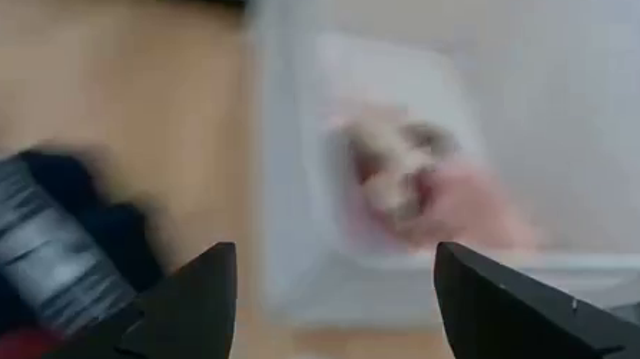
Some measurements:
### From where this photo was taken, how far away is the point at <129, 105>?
42.3 centimeters

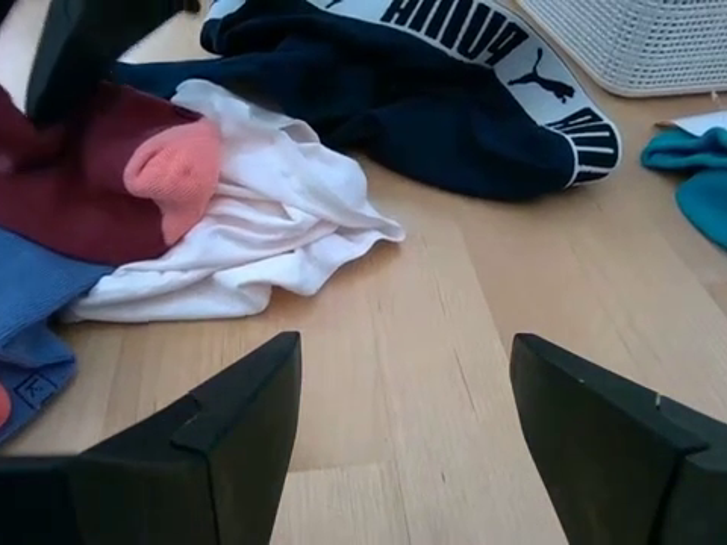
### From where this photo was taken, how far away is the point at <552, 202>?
24.6 centimeters

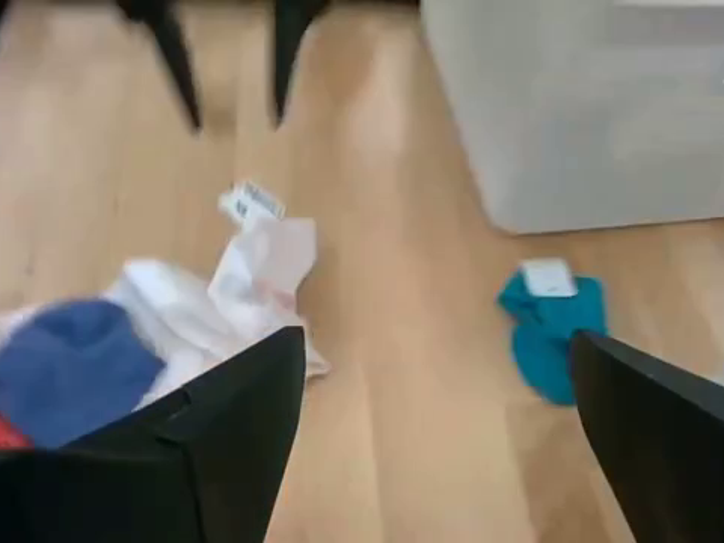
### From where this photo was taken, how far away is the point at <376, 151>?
46.9 centimeters

